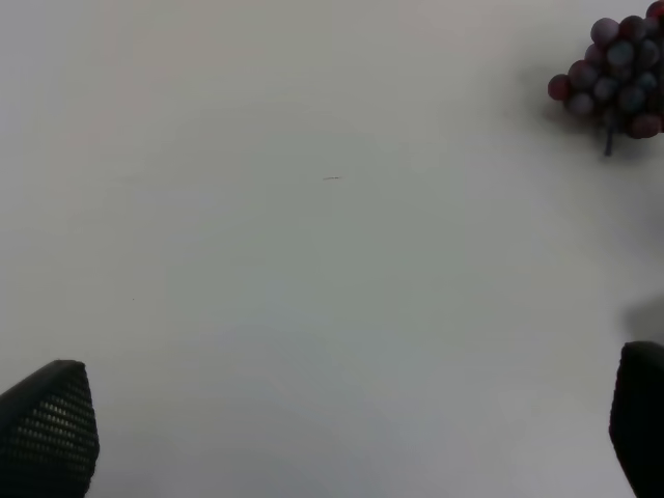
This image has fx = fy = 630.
Question: gripper pushed 70 centimetres where it points... still short of the grapes at (x=617, y=74)? (yes/no)
Answer: no

Question: From the wrist camera, does the grapes at (x=617, y=74) show up left or right of the gripper?
Answer: right

